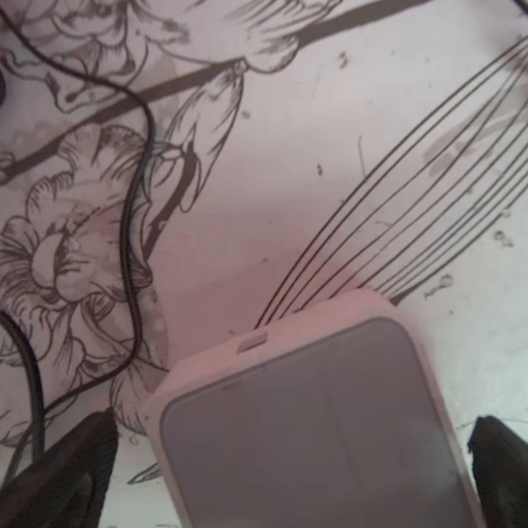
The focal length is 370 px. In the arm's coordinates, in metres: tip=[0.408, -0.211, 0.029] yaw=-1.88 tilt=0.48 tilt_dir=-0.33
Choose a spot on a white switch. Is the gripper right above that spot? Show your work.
White switch: pixel (310, 446)
Where the gripper would land: (288, 439)
Offset right in the image ≈ 0.005 m
Offset up in the image ≈ 0.002 m
Image right, in the arm's axes = (cos(yaw), sin(yaw)) = (cos(-1.88), sin(-1.88)) = (-0.304, -0.953)
Image up, in the arm's axes = (-sin(yaw), cos(yaw)) = (0.953, -0.304)
Move = offset right · image right + offset up · image up = 0.005 · (-0.304, -0.953) + 0.002 · (0.953, -0.304) = (0.000, -0.005) m
Goal = tip + move = (0.408, -0.211) + (0.000, -0.005) = (0.408, -0.216) m
Distance to move = √(0.000² + (-0.005)²) = 0.005 m
Lined up (within 0.02 m)? 0.005 < 0.02, so yes
